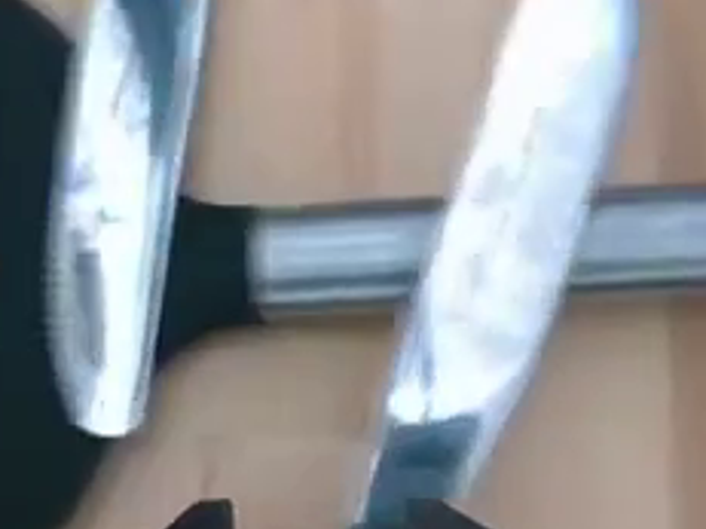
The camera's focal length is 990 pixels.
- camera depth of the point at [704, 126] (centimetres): 17.2
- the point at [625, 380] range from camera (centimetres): 16.0
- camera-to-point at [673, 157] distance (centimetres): 17.0
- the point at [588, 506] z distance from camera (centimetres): 15.5
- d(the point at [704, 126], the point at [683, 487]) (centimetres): 5.9
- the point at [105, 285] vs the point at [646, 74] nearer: point at [105, 285]
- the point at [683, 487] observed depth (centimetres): 15.6
